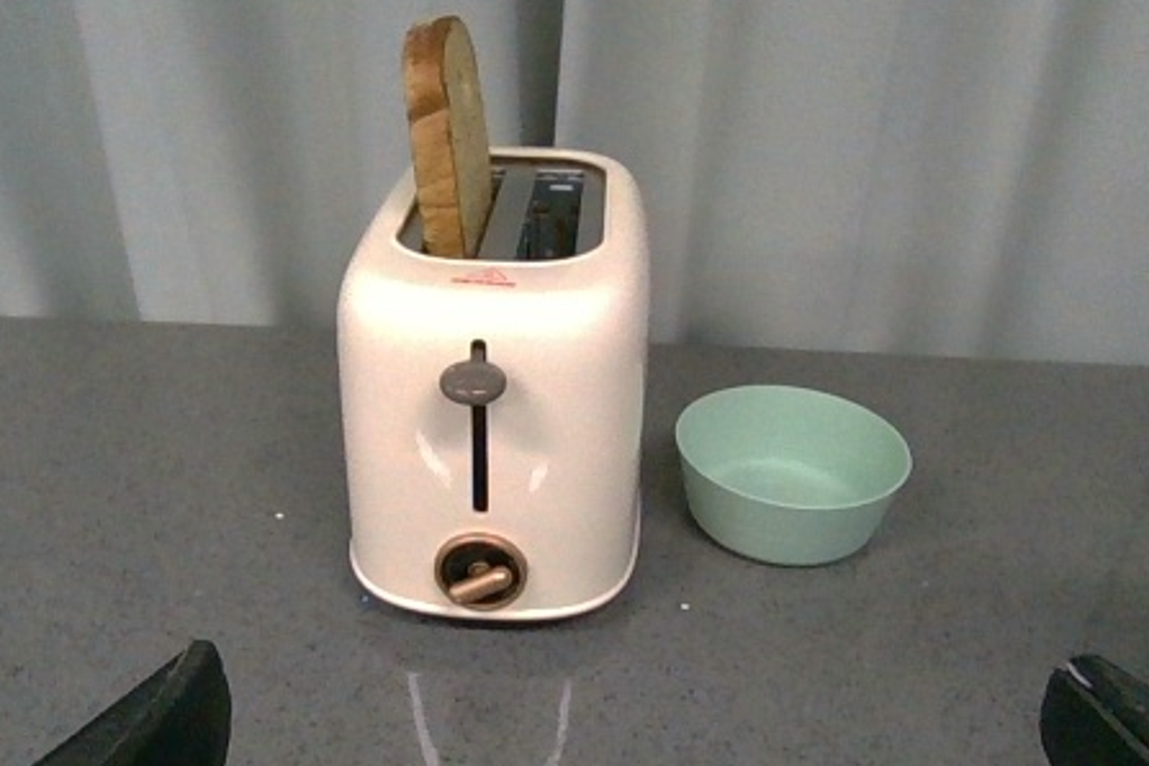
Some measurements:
- From the camera's view, does the mint-green bowl located at (798,469) sit to the right or to the left of the cream rounded two-slot toaster located at (494,366)?
- right
- If the fingers spread to 0.2 m, is the mint-green bowl located at (798,469) too wide for them? Yes or no?
- no
- Is the cream rounded two-slot toaster located at (494,366) farther from or closer to the camera than the mint-green bowl located at (798,469)? State which.
- closer
